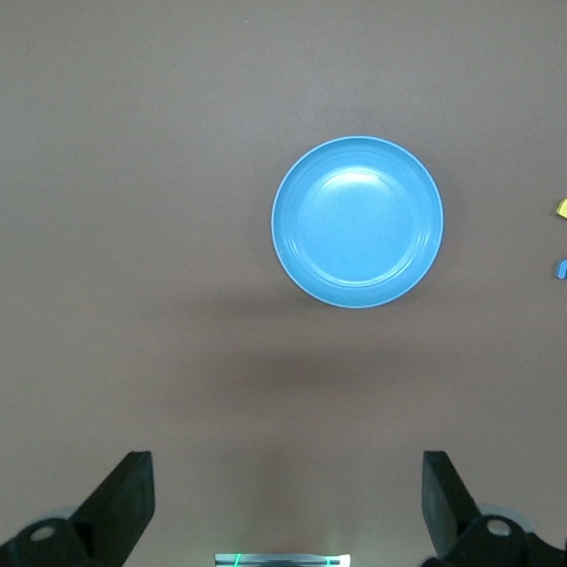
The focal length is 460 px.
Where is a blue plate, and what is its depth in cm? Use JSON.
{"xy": [357, 209], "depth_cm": 53.7}
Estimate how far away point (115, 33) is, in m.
0.505
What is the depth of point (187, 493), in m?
0.625
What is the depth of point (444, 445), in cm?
60.7
